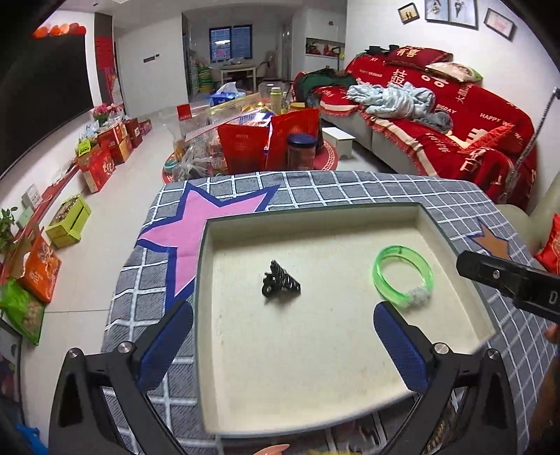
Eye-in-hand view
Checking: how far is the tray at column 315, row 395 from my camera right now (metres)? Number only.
0.139

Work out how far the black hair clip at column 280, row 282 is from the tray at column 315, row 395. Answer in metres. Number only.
0.106

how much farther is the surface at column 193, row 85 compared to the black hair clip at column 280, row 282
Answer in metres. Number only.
3.674

